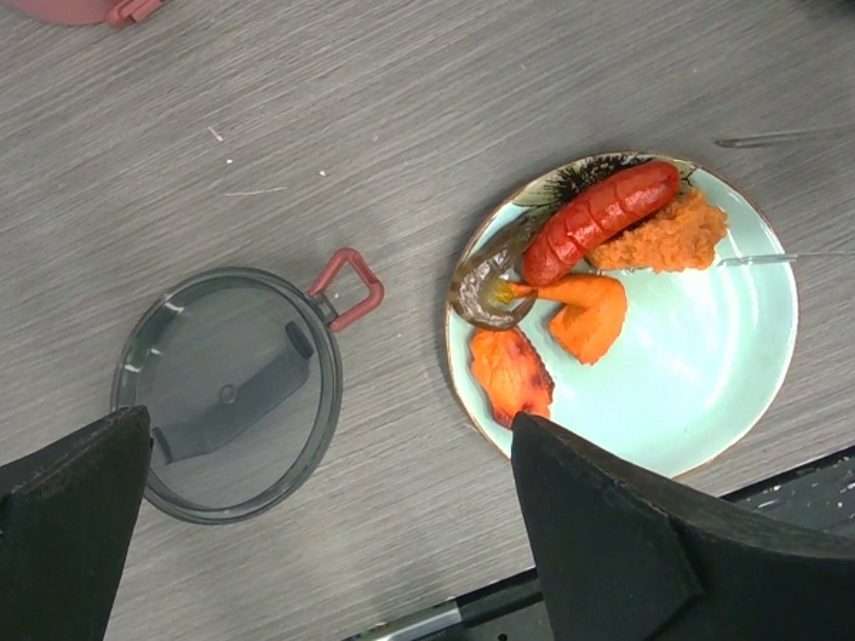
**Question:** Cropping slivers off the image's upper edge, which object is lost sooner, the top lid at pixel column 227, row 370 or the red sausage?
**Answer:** the red sausage

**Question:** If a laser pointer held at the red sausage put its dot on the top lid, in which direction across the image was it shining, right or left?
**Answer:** left

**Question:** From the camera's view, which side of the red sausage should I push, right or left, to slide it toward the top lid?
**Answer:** right

